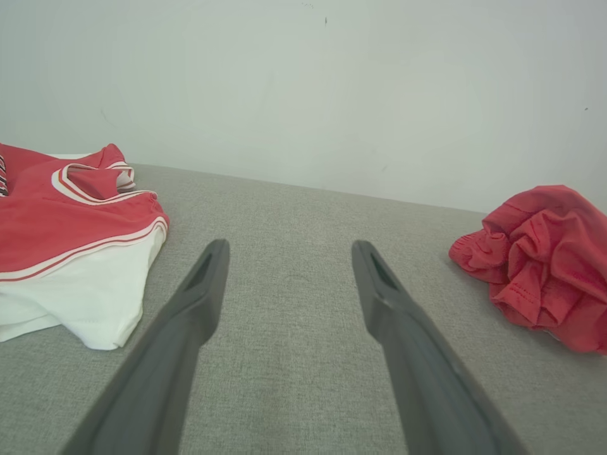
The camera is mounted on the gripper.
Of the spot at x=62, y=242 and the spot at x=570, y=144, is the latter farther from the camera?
Yes.
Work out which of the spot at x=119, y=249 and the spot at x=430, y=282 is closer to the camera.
The spot at x=119, y=249.
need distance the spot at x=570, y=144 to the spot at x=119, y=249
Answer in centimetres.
88.7 cm.
